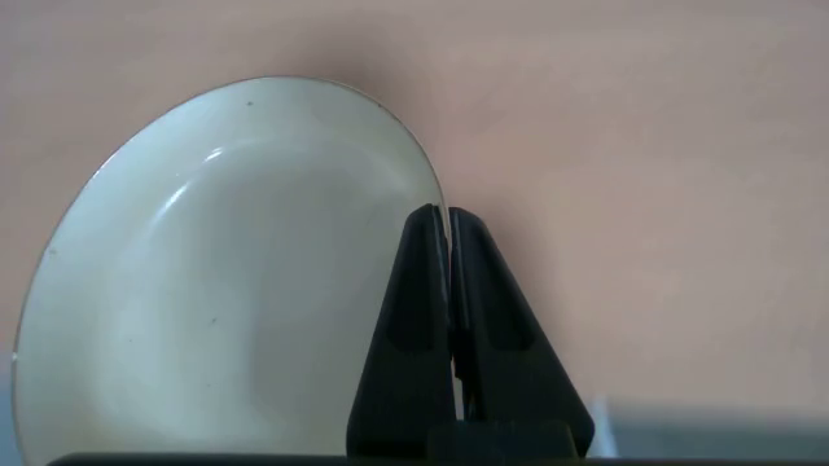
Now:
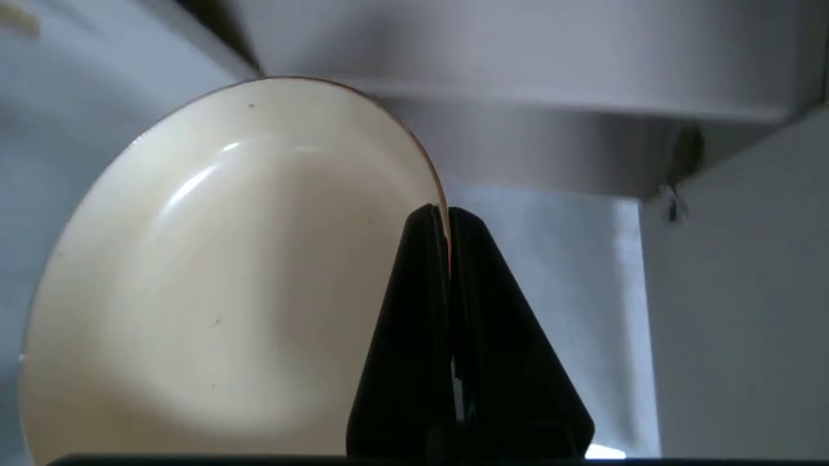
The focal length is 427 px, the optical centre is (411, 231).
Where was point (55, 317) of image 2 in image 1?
moved
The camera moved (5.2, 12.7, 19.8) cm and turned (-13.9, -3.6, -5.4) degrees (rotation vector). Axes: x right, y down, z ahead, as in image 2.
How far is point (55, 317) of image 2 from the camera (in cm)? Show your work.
Match in image 1: it moved, so can't triangulate
Estimated depth ~ 13.2 cm
